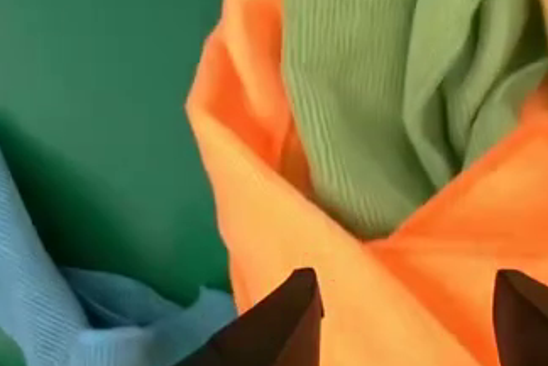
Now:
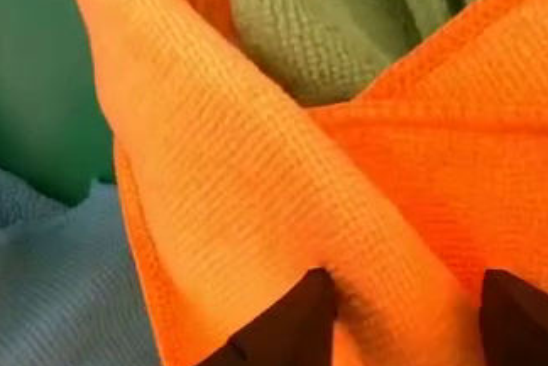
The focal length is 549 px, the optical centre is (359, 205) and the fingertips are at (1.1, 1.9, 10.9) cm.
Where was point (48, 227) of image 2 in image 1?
[174, 324]
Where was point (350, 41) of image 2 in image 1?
[388, 196]
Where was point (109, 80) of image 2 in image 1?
[236, 229]
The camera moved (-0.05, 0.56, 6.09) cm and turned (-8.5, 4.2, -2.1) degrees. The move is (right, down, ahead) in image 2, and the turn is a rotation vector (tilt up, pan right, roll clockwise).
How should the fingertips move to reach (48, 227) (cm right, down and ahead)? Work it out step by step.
In image 1: (174, 324)
Lens distortion: small
Without the rotation = (174, 324) rotated by (8.5, -4.2, 2.1) degrees = (129, 235)
Disparity in x = 129 − 48 = 81 px
Pixels from centre = 129 − 359 = -230 px
Depth = (focal length × move right − pixels from centre × move ahead) ÷ disparity = (549 × (-0.05) − (-230) × 6.09) ÷ 81 = (-27.45 − (-1400.7)) ÷ 81 = 1373.25 ÷ 81 = 17.0 cm
Right of the camera = (x − centre x) × depth ÷ focal length = (48 − 359) × 17.0 ÷ 549 = -9.6 cm
Down from the camera = (y − centre y) × depth ÷ focal length = (227 − 205) × 17.0 ÷ 549 = 0.7 cm
From the fingertips = (right, down, depth) − fingertips = (-9.6, 0.7, 17.0) − (1.1, 1.9, 10.9) = (-10.7, -1.2, 6.1) cm
Would closing now pinch that exact spot? no
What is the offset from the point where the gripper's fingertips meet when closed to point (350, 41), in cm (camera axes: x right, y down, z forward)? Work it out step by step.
In image 1: (388, 196)
Lens distortion: small
Without the rotation = (388, 196) rotated by (8.5, -4.2, 2.1) degrees = (350, 114)
Disparity in y = 114 − 41 = 73 px
Pixels from centre = 114 − 205 = -91 px
Depth = (focal length × move down − pixels from centre × move ahead) ÷ disparity = (549 × 0.56 − (-91) × 6.09) ÷ 73 = (307.44 − (-554.19)) ÷ 73 = 861.63 ÷ 73 = 11.8 cm
Right of the camera = (x − centre x) × depth ÷ focal length = (350 − 359) × 11.8 ÷ 549 = -0.2 cm
Down from the camera = (y − centre y) × depth ÷ focal length = (41 − 205) × 11.8 ÷ 549 = -3.5 cm
From the fingertips = (right, down, depth) − fingertips = (-0.2, -3.5, 11.8) − (1.1, 1.9, 10.9) = (-1.3, -5.4, 0.9) cm
Would closing now pinch that exact spot? no
